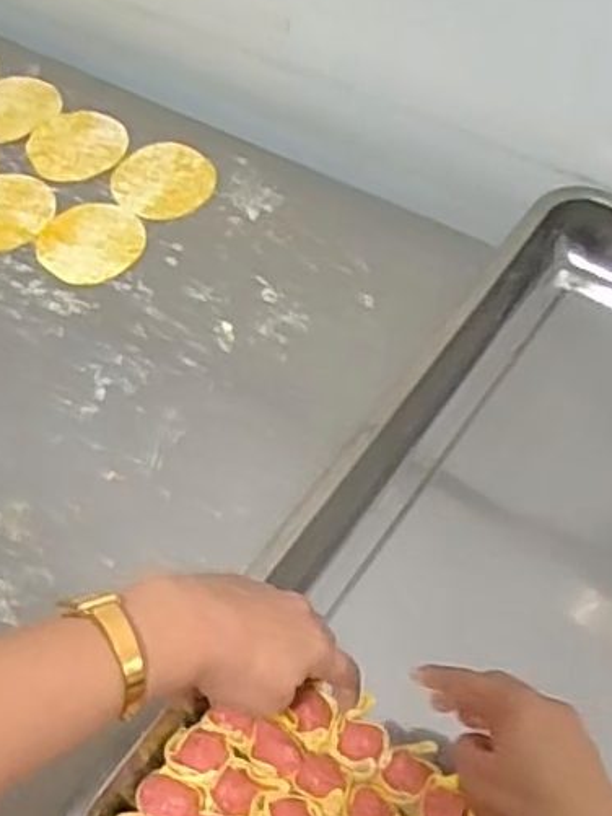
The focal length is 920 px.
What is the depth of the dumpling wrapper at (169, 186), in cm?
76.8
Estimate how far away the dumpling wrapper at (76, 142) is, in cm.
79.6
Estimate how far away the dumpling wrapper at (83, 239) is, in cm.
73.4
